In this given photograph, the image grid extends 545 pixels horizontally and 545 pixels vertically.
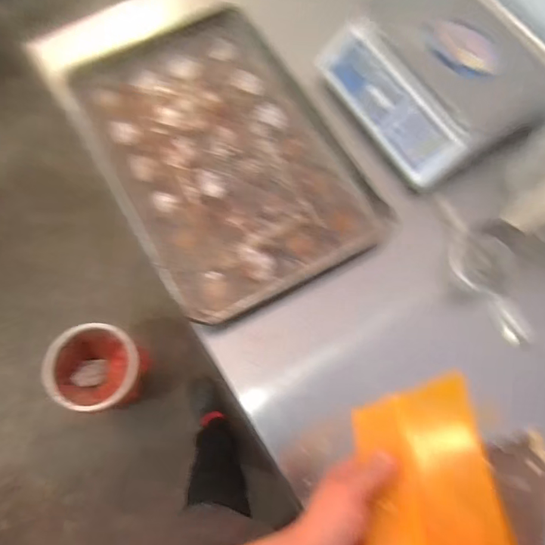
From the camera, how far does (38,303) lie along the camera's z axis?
1540mm

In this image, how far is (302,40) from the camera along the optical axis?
923 millimetres

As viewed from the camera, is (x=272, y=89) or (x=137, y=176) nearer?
(x=137, y=176)

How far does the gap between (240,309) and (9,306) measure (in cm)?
121.2

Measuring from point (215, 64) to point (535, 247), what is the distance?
71.9 cm

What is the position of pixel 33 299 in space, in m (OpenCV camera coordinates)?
(-0.877, 0.103, 1.541)

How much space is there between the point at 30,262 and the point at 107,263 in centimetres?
27.5

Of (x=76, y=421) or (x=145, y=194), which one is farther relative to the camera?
(x=76, y=421)

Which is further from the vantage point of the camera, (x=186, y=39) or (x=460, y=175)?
(x=186, y=39)

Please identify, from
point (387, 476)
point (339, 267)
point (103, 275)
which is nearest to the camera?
point (387, 476)

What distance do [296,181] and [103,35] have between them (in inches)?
19.00

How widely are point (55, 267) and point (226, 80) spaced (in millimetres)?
1060

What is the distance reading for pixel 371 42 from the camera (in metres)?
0.855

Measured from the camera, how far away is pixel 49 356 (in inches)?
46.81

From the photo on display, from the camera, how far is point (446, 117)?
80.9 cm

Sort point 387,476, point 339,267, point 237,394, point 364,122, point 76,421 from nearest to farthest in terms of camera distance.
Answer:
1. point 387,476
2. point 237,394
3. point 339,267
4. point 364,122
5. point 76,421

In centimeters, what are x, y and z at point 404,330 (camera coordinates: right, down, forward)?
(24.0, 10.8, 78.8)

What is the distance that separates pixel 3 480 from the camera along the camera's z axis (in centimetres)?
131.4

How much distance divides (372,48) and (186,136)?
384 millimetres

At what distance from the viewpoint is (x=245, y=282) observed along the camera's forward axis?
0.755 metres

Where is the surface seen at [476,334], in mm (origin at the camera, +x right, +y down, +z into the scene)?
(359, 112, 766)

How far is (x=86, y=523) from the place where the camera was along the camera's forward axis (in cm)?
130.5

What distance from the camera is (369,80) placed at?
33.67 inches
